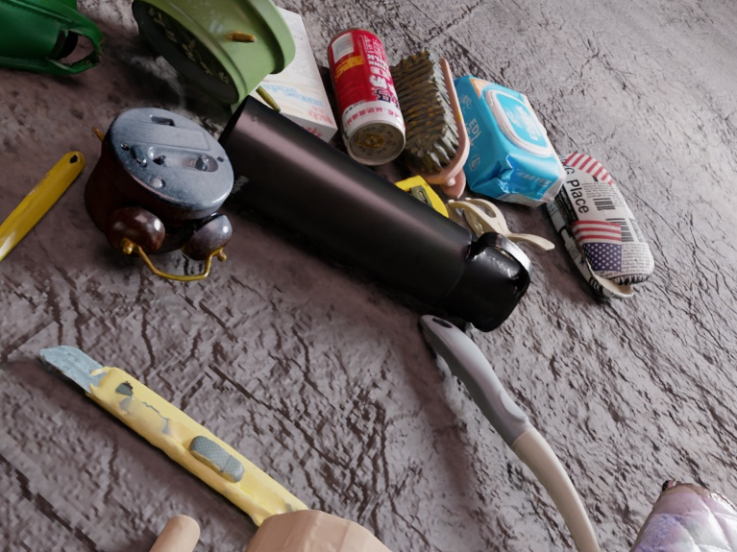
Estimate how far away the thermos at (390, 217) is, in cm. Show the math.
Edges: (219, 135), (518, 304)
True size across the line of sight ≈ 24.5 cm
Size in pixels = √((518 − 219)² + (304 − 135)²) = 343 px
Focal length ≈ 880 px
Distance from the camera = focal length × true size / size in pixels = 880 × 24.5 / 343 = 62.9 cm
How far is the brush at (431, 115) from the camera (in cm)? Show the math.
Edges: (426, 50), (449, 197)
True size across the line of sight ≈ 13.6 cm
Size in pixels = √((449 − 426)² + (197 − 50)²) = 149 px
Distance from the camera = focal length × true size / size in pixels = 880 × 13.6 / 149 = 80.3 cm
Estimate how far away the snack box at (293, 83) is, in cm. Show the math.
Edges: (278, 7), (322, 140)
True size across the line of sight ≈ 11.8 cm
Size in pixels = √((322 − 278)² + (140 − 7)²) = 140 px
Distance from the camera = focal length × true size / size in pixels = 880 × 11.8 / 140 = 74.2 cm
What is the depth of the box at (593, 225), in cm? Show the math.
Edges: (561, 158), (631, 296)
True size across the line of sight ≈ 14.8 cm
Size in pixels = √((631 − 561)² + (296 − 158)²) = 155 px
Distance from the camera = focal length × true size / size in pixels = 880 × 14.8 / 155 = 84.0 cm
